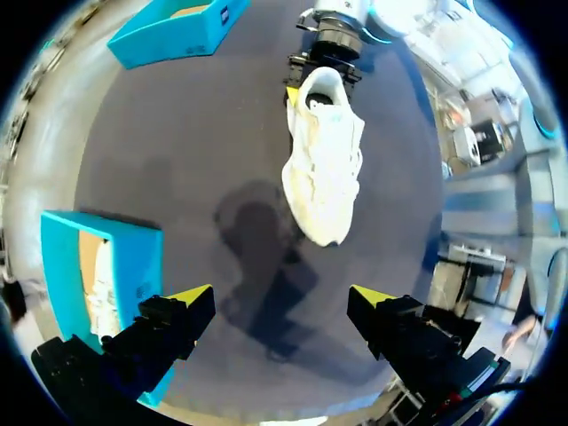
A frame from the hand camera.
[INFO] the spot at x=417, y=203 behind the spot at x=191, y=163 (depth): 0.059 m
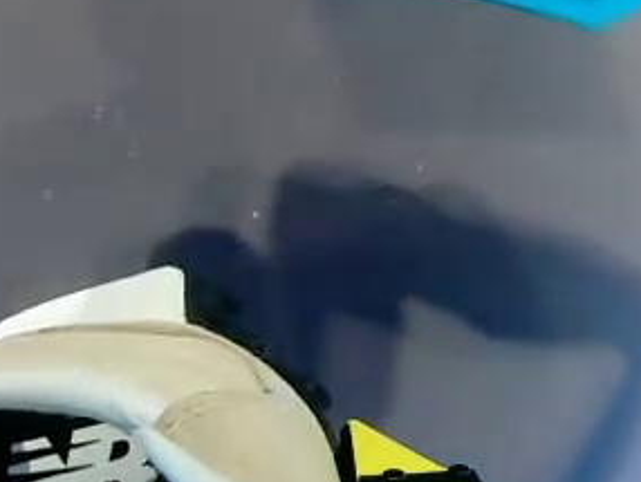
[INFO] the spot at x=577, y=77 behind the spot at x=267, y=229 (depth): 0.127 m
